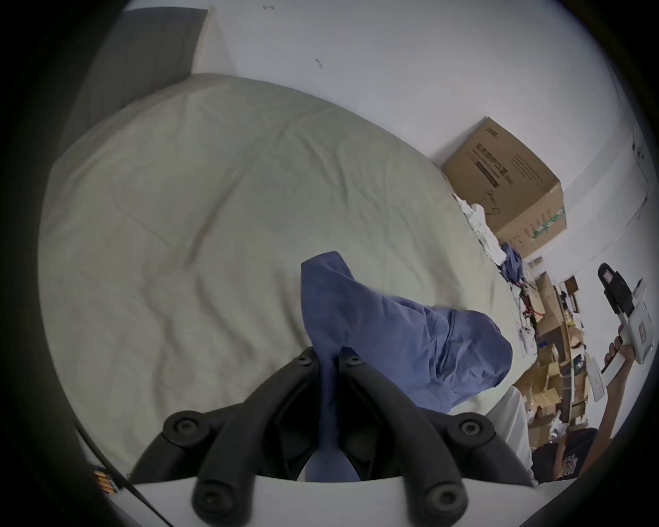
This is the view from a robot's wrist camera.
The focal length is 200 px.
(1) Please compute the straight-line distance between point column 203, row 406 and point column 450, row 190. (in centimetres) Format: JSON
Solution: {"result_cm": 111}
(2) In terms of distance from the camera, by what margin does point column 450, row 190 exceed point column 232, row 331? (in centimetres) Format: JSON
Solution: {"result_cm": 65}
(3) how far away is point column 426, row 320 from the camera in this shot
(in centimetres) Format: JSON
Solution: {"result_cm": 26}
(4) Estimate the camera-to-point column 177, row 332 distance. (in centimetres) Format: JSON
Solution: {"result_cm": 13}
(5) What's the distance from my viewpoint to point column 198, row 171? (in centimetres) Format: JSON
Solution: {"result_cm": 22}
